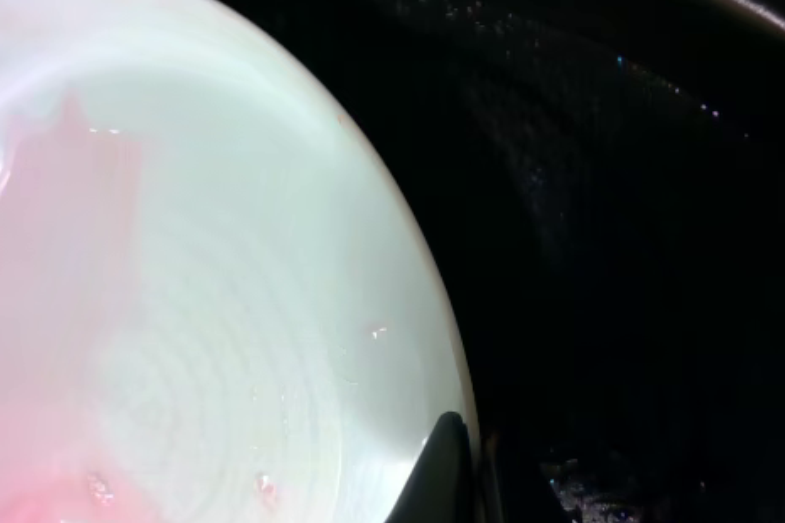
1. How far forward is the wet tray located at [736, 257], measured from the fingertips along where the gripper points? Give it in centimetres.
Approximately 1.4 centimetres
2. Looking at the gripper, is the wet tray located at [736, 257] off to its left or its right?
Right
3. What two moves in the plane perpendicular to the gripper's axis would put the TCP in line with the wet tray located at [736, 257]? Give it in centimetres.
4.8 centimetres right / 3.2 centimetres up
